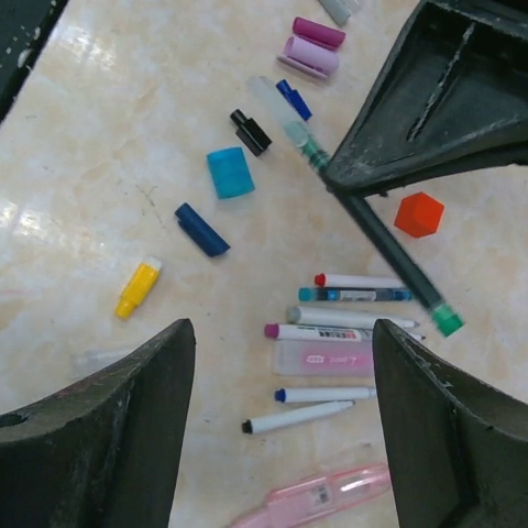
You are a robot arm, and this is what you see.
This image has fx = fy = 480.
- Work out how far the gripper fingertips are from the pink highlighter located at (x=320, y=495). In cm, please.
- 21.2 cm
- How far in front of the tool tip does the blue cap located at (x=200, y=231) sit along the approach axis, ignoring sideways offset? In cm, please.
- 13.7 cm
- how far is the yellow cap located at (x=139, y=286) away from the gripper tips
In cm, please.
- 16.7 cm
- How should I move, left or right, to get my gripper in line with the blue cap located at (x=200, y=231)?
- left
